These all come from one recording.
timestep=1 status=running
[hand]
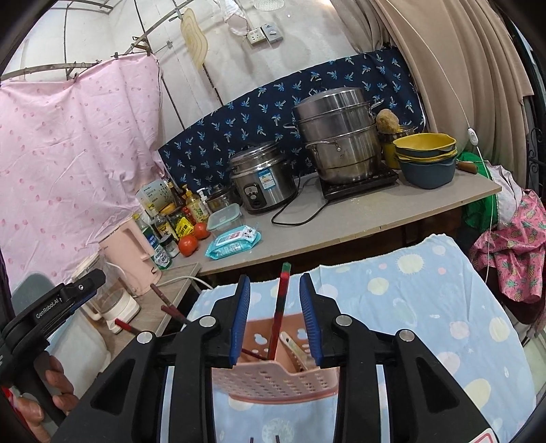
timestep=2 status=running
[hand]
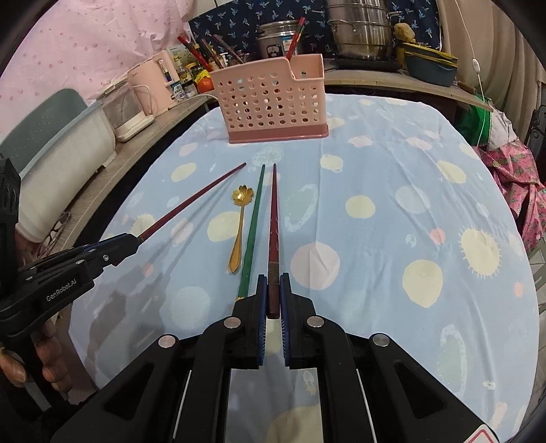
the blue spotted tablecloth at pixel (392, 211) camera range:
0.21 metres
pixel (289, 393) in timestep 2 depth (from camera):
0.12 metres
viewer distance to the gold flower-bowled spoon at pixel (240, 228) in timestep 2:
0.24 metres
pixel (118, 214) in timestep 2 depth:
0.33 metres
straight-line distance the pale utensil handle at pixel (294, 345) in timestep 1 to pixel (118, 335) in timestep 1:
0.56 metres
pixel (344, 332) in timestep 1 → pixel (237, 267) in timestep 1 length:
0.58 metres
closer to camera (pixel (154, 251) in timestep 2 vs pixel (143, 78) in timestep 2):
Pixel (154, 251) in timestep 2
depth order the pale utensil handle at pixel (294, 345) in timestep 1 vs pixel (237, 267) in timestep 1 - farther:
Pixel (237, 267) in timestep 1
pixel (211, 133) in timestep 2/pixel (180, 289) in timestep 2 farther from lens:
Pixel (211, 133) in timestep 2
